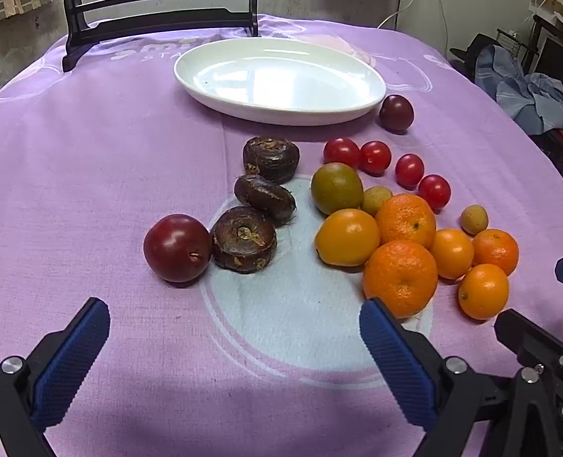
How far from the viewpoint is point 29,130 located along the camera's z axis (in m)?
0.255

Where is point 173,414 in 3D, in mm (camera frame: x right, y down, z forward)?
(-50, 95, 127)

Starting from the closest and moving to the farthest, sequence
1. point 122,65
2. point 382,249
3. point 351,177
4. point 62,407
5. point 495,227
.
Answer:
1. point 62,407
2. point 382,249
3. point 351,177
4. point 495,227
5. point 122,65

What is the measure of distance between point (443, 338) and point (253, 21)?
1.703 ft

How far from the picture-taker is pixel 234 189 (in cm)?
20.3

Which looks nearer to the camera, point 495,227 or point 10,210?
point 10,210

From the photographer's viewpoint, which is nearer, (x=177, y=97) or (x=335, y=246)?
(x=335, y=246)

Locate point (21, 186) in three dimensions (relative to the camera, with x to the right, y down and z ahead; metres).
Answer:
(-0.236, -0.037, 0.204)

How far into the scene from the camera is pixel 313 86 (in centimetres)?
35.6

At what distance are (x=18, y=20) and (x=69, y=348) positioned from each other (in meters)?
1.452

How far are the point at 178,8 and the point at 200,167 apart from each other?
104.4 cm

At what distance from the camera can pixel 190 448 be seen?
117 millimetres

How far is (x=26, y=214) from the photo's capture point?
0.188 metres

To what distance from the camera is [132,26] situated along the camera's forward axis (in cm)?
42.6

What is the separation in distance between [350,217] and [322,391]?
10.1 centimetres

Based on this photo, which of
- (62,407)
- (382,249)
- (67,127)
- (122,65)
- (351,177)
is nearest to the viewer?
(62,407)

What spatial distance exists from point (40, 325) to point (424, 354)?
0.202 metres

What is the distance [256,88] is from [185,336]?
0.292 meters

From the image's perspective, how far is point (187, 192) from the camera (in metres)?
0.226

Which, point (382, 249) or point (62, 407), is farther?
point (382, 249)

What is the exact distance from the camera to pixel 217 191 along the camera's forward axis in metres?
0.230

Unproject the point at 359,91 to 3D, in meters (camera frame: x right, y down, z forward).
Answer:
(0.104, -0.172, 0.355)

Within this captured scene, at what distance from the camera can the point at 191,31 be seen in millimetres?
492
